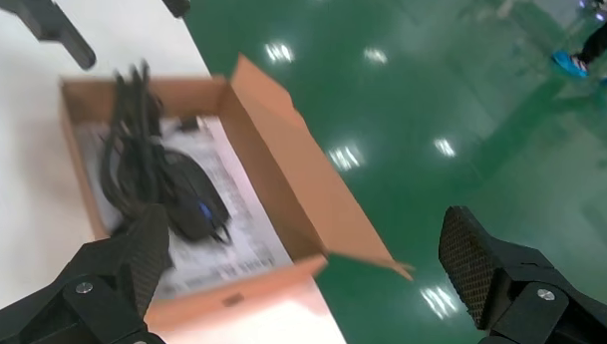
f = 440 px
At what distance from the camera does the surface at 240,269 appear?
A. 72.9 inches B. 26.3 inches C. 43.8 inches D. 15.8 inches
D
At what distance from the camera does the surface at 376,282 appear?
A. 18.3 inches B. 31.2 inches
A
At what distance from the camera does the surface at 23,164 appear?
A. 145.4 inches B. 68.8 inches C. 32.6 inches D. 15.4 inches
D
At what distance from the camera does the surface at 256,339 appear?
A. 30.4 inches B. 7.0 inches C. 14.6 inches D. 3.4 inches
C
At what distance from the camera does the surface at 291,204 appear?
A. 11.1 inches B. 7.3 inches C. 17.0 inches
C
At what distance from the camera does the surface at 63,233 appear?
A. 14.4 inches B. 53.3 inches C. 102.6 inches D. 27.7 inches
A
